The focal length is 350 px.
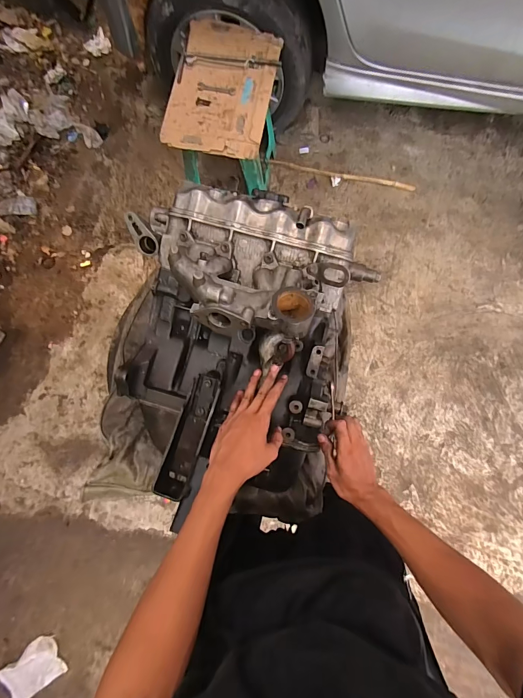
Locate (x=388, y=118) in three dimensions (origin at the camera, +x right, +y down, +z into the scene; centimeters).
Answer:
(54.6, -99.0, 148.8)

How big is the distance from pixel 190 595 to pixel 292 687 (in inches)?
5.52

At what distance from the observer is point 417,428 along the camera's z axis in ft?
4.209

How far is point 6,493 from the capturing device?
1244mm

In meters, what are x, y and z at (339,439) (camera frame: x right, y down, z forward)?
(0.119, 0.137, 0.535)

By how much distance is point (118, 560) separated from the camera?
1.208 m

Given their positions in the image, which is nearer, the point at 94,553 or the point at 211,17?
the point at 211,17

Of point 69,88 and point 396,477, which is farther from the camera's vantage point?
point 69,88

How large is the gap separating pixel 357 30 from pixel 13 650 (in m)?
2.193

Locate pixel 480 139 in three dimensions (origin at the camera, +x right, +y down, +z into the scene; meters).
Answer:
(0.914, -0.874, 1.441)

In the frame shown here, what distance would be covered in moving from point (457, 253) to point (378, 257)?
0.307 metres

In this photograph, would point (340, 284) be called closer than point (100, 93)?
Yes

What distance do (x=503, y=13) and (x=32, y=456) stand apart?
77.60 inches

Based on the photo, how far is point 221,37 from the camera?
40.77 inches

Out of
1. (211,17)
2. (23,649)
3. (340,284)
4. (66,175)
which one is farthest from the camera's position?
(66,175)

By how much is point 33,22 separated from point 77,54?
20.7cm

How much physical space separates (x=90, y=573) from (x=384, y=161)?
189.4 cm

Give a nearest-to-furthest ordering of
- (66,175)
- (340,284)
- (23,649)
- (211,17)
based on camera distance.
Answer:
(340,284), (211,17), (23,649), (66,175)

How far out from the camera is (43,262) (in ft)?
4.473

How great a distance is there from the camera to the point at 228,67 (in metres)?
1.019

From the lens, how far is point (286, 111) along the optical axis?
132.7 centimetres

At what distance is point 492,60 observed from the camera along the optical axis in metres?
0.993

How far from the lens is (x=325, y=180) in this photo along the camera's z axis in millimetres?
1440
